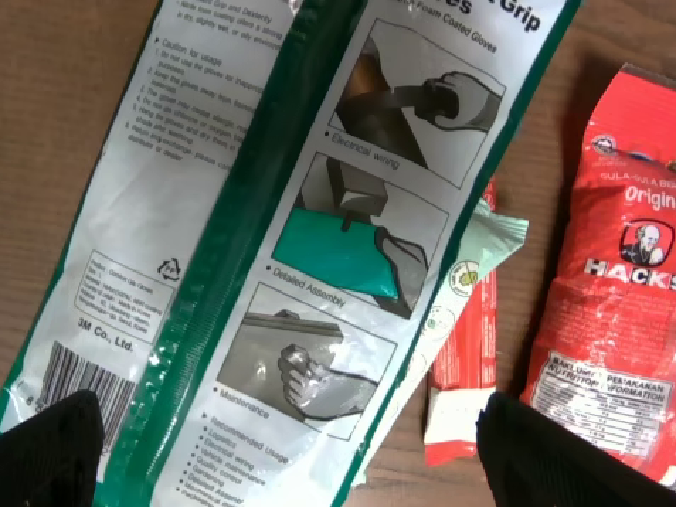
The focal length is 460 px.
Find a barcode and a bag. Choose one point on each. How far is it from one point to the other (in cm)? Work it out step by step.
Barcode: at (74, 374), depth ≈ 16.2 cm
Bag: at (213, 319), depth ≈ 15.4 cm
Gap across the image ≈ 5.5 cm
Depth gap = 16.2 − 15.4 = 0.8 cm
Total distance = √(gap across the image² + depth gap²) = √(5.5² + 0.8²) = 5.6 cm
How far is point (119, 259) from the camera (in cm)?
15.9
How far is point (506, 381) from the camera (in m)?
0.199
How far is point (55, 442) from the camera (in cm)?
8.0
